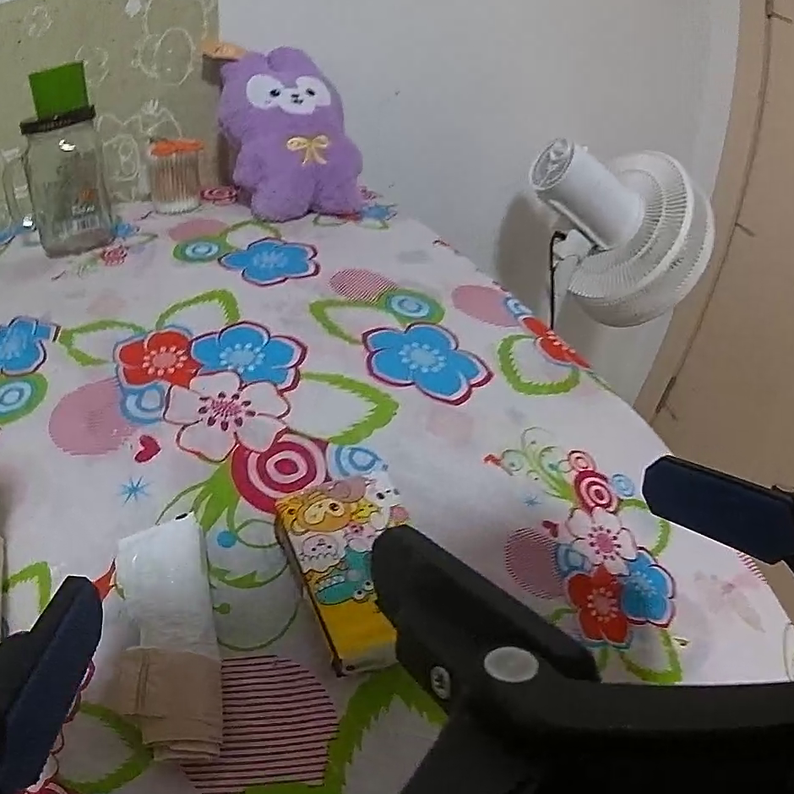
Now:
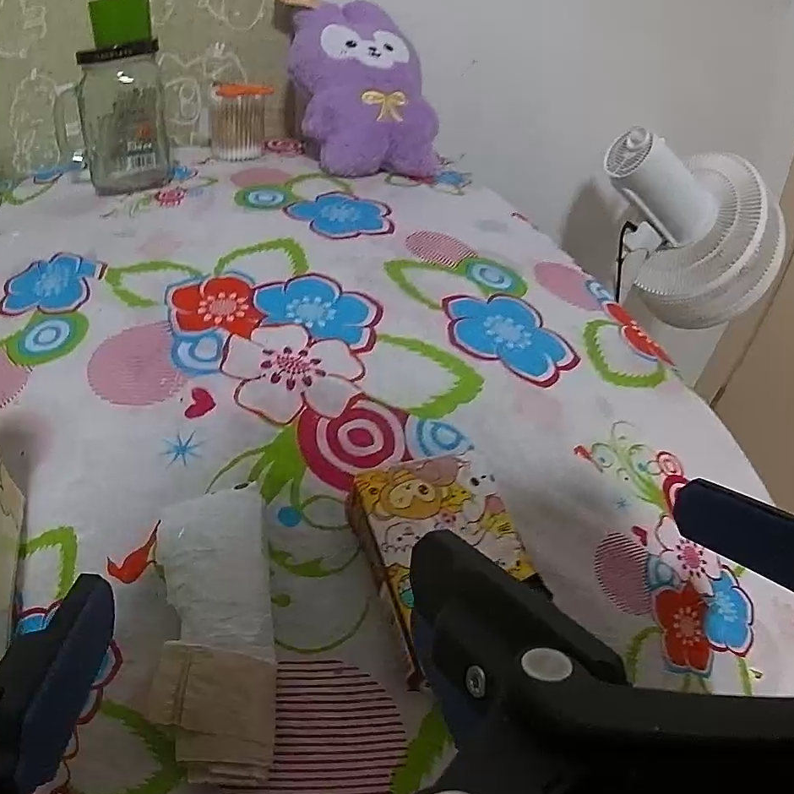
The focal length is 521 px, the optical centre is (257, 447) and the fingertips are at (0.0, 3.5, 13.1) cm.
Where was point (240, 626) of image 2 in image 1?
[187, 630]
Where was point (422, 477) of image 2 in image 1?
[333, 496]
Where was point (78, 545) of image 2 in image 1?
[51, 577]
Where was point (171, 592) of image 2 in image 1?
[131, 608]
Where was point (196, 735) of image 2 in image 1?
[157, 720]
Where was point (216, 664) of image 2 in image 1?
[169, 661]
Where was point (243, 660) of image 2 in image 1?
[191, 656]
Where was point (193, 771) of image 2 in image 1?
[157, 751]
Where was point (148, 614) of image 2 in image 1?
[113, 628]
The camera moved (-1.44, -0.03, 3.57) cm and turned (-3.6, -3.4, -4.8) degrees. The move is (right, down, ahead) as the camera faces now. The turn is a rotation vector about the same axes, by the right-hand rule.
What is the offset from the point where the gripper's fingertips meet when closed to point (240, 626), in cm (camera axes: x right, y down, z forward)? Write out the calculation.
Match in image 1: (187, 630)
Lens distortion: small
Without the rotation = (187, 630) rotated by (3.6, 3.4, 4.8) degrees = (206, 588)
Disparity in y = 588 - 626 = -38 px
Pixels from centre = 588 - 447 = 141 px
Depth = (focal length × move down - pixels from centre × move ahead) / disparity = (521 × (-0.03) - 141 × 3.57) / (-38) = (-15.63 - 503.37) / (-38) = -519 / (-38) = 13.7 cm
Right of the camera ≈ -0.5 cm
Down from the camera ≈ 4.9 cm
Offset = (right, down, depth) - fingertips = (-0.5, 4.9, 13.7) - (0.0, 3.5, 13.1) = (-0.5, 1.4, 0.6) cm
Would the fingertips close on that exact spot? maybe
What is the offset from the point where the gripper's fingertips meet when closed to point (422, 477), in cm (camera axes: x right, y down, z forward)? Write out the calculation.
Match in image 1: (333, 496)
Lens distortion: too large to triangulate
Estimated depth ≈ 17.0 cm
Right of the camera ≈ 5.6 cm
Down from the camera ≈ 1.0 cm
Offset = (right, down, depth) - fingertips = (5.6, 1.0, 17.0) - (0.0, 3.5, 13.1) = (5.6, -2.5, 3.9) cm
Would the fingertips close on that exact spot? no
